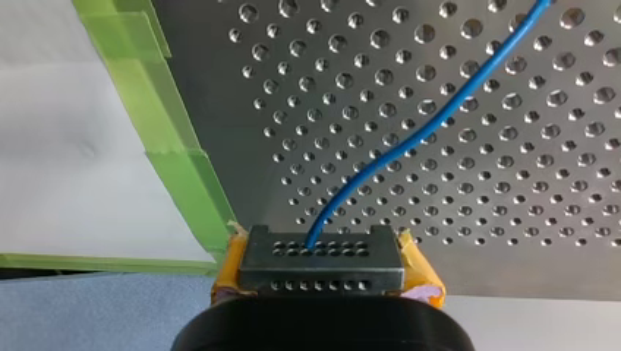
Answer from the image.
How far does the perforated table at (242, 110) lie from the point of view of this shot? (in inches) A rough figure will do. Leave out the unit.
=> 10
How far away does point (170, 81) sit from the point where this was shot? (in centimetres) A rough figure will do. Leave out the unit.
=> 25
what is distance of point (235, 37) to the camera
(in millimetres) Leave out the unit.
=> 222
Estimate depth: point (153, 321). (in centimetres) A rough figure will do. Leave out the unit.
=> 46
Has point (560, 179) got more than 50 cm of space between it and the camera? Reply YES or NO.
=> NO
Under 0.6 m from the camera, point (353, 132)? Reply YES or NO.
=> YES
